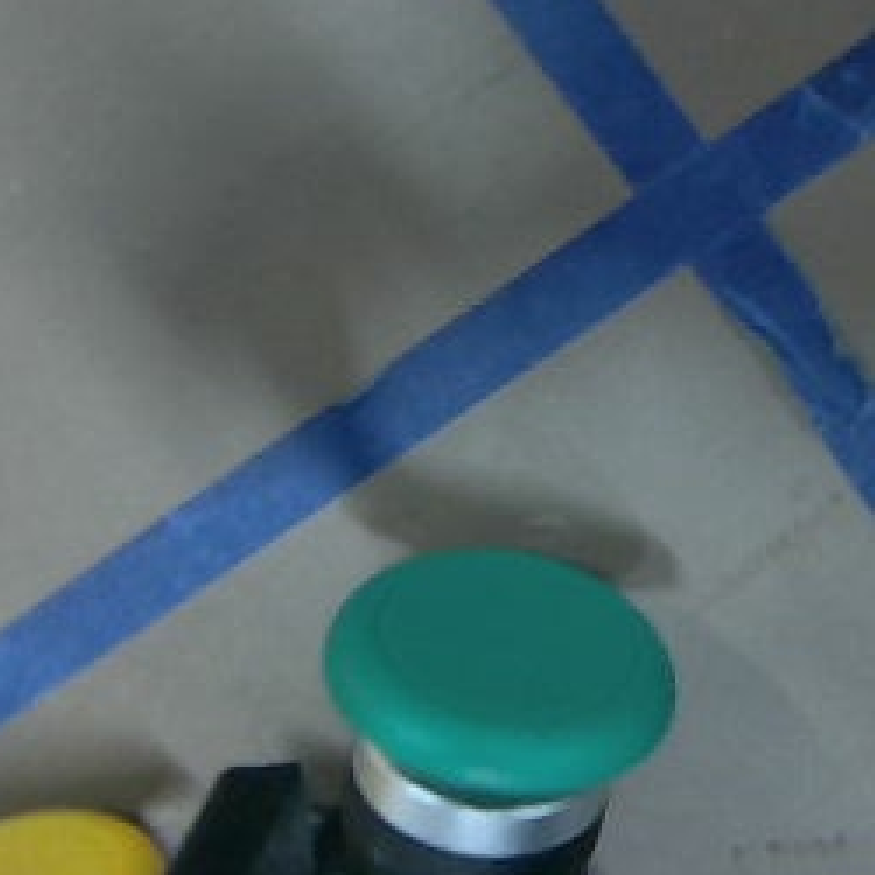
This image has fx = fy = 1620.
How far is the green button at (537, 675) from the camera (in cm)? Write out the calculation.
Real size ≈ 3.7 cm
Endpoints: (327, 675), (673, 675)
Size in pixels = 673 - 327 = 346 px
Distance from the camera = focal length · real size / size in pixels = 1620 · 3.7 / 346 = 17.3 cm
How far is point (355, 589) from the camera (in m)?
0.180
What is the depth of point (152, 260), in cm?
17.7
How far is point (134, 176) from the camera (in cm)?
17.5
